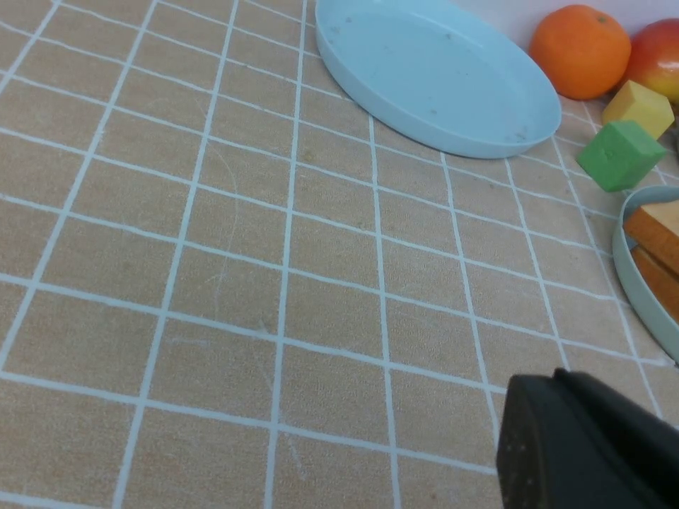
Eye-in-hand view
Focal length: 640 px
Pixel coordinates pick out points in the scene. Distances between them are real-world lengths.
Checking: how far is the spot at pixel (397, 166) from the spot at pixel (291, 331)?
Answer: Approximately 154 mm
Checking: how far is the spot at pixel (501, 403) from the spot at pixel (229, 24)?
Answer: Approximately 292 mm
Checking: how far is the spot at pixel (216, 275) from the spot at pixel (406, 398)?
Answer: Approximately 95 mm
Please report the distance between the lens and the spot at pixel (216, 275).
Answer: Approximately 269 mm
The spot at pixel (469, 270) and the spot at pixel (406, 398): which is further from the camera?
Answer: The spot at pixel (469, 270)
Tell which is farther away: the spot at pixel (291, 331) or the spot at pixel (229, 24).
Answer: The spot at pixel (229, 24)
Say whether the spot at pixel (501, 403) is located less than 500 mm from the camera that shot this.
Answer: Yes
